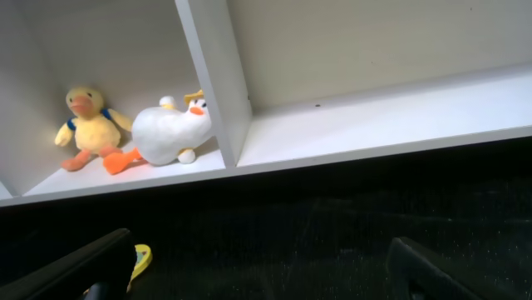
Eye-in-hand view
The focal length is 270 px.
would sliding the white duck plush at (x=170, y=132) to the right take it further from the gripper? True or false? false
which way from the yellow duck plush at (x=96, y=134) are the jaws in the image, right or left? right
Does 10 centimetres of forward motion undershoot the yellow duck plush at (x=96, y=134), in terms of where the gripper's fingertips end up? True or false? true
